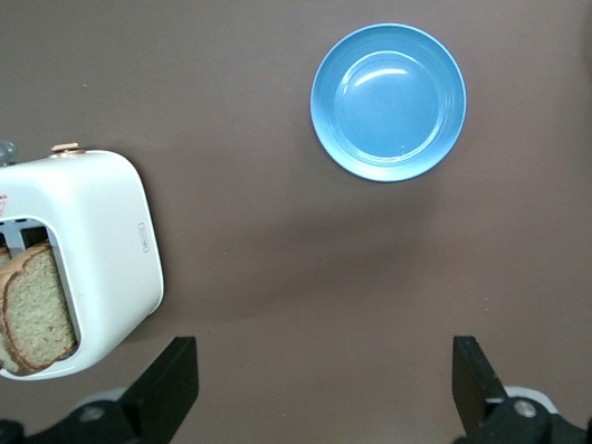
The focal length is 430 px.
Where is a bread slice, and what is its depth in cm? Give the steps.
Pixel: (34, 334)
Edge pixels: (11, 259), (41, 369)
Apparent size = √((41 − 11)² + (369 − 259)²) = 114 px
Physical size ≈ 10.5 cm
Depth = focal length × physical size ÷ apparent size = 430 × 10.5 ÷ 114 = 39.6 cm
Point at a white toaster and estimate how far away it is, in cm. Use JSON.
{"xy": [78, 198], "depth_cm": 43.7}
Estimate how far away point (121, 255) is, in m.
0.489
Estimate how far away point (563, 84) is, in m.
0.581
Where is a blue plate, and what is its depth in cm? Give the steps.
Pixel: (389, 100)
Edge pixels: (388, 25), (388, 181)
Apparent size = 181 − 25 = 156 px
Physical size ≈ 19.9 cm
Depth = focal length × physical size ÷ apparent size = 430 × 19.9 ÷ 156 = 54.9 cm
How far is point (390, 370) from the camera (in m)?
0.637
